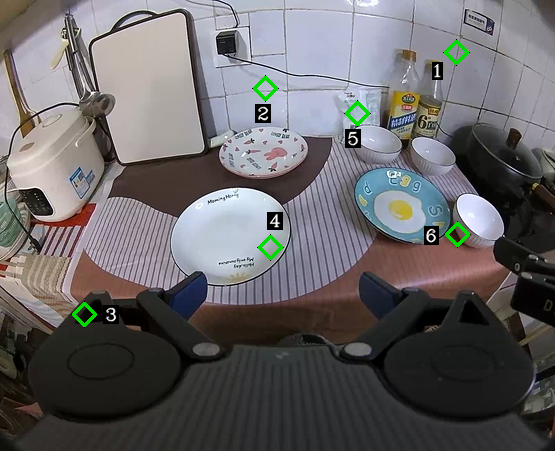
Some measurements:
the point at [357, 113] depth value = 58.1 cm
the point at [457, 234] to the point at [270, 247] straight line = 37.0 cm
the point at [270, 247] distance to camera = 41.0 cm
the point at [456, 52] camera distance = 45.5 cm
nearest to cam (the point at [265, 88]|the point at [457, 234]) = the point at [457, 234]
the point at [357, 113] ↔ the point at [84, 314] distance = 64.1 cm
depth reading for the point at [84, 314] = 6.8 cm
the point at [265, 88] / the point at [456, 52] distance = 52.6 cm
